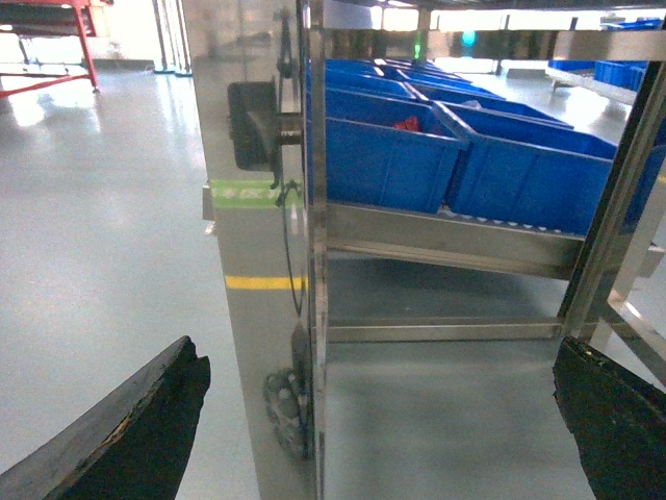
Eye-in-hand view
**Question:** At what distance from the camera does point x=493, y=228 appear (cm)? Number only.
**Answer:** 85.5

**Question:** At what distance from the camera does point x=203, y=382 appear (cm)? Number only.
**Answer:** 10.0

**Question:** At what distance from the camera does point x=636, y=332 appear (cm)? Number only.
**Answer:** 73.5

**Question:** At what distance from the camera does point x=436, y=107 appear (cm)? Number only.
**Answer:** 104.5

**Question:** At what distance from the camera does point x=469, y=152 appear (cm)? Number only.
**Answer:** 83.5

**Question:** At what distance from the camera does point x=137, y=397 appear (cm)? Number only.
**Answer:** 7.6

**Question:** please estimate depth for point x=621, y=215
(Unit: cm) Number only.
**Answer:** 76.0

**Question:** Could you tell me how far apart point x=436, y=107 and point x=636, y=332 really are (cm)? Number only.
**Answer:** 66.1

